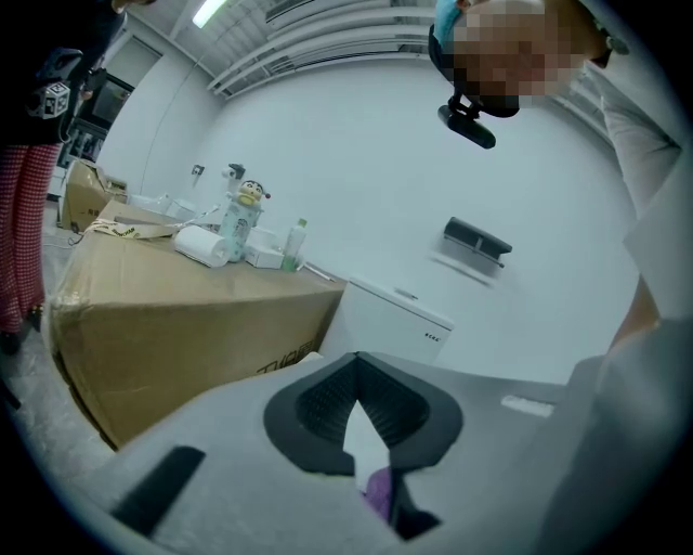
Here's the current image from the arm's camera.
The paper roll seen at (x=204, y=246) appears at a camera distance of 25.3 cm.
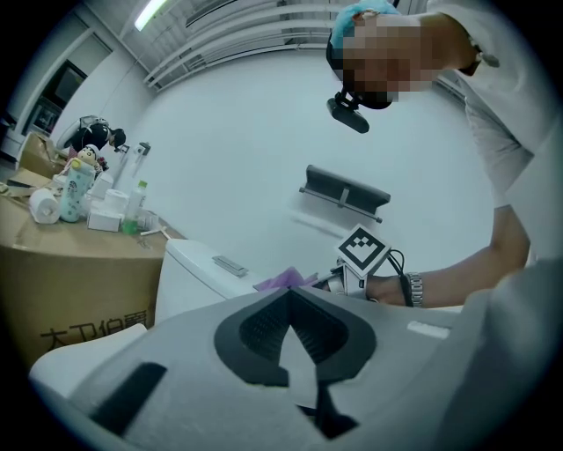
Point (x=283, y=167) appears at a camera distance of 53.4 cm.
